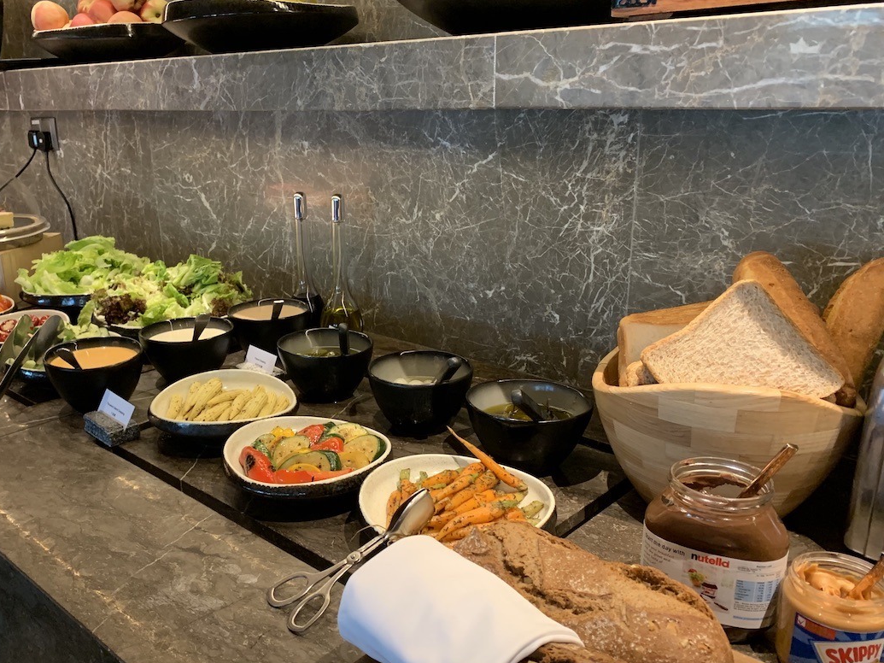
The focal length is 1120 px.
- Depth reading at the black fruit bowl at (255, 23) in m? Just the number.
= 1.55
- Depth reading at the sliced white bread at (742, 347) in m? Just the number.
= 1.16
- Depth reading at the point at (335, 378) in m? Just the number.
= 1.56
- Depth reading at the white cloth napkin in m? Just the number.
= 0.87
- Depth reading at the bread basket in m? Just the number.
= 1.10
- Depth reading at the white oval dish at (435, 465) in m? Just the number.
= 1.33
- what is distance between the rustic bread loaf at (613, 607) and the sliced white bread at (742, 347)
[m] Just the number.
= 0.39
